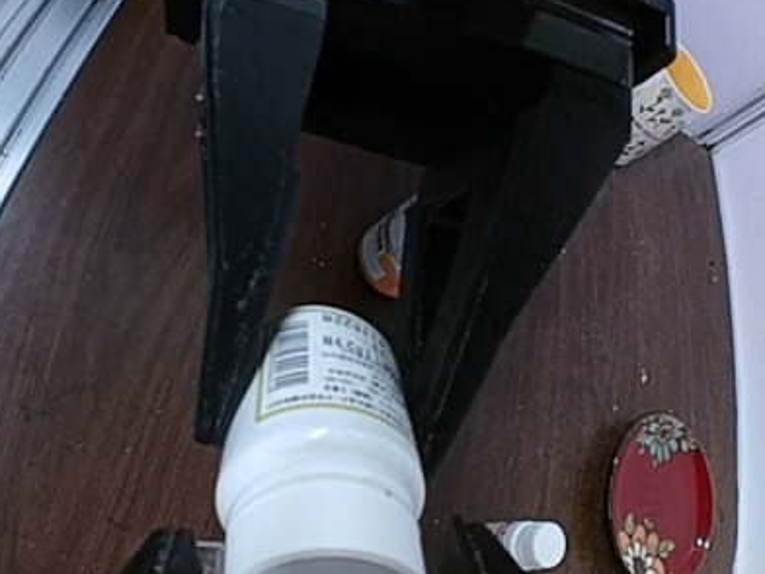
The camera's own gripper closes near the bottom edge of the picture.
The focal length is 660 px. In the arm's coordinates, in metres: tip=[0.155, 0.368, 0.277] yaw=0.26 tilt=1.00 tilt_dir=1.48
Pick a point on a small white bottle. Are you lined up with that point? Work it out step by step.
Small white bottle: pixel (321, 479)
Spot straight below the gripper: (321, 556)
Gap right in the image: about -0.007 m
Gap up in the image: about 0.011 m
Image right, in the arm's axes = (cos(yaw), sin(yaw)) = (cos(0.26), sin(0.26)) = (0.966, 0.257)
Image up, in the arm's axes = (-sin(yaw), cos(yaw)) = (-0.257, 0.966)
Move = gap right * image right + gap up * image up = -0.007 * (0.966, 0.257) + 0.011 * (-0.257, 0.966) = (-0.010, 0.009) m
Target = tip + move = (0.155, 0.368) + (-0.010, 0.009) = (0.145, 0.377) m
Length of the move = sqrt((-0.010)^2 + 0.009^2) = 0.013 m
Lined up (within 0.02 m)? 0.013 < 0.02, so yes
